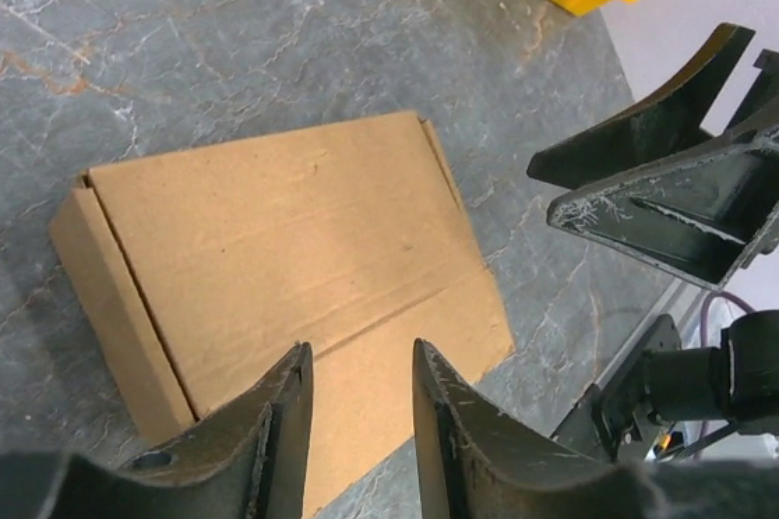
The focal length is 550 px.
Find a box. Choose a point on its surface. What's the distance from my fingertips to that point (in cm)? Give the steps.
Where the fingertips would meet: pixel (360, 359), depth ~ 14.9 cm
Box: pixel (291, 244), depth ~ 21.3 cm
Forward = object depth - fingertip depth = 21.3 - 14.9 = 6.4 cm
Right of the fingertips ~ -2.8 cm
Down from the fingertips ~ -3.6 cm
Total distance = sqrt(forward**2 + right**2 + down**2) = sqrt(6.4**2 + (-2.8)**2 + (-3.6)**2) = 7.9 cm
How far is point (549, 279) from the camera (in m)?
0.440
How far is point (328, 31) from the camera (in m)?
0.333
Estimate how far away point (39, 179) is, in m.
0.211
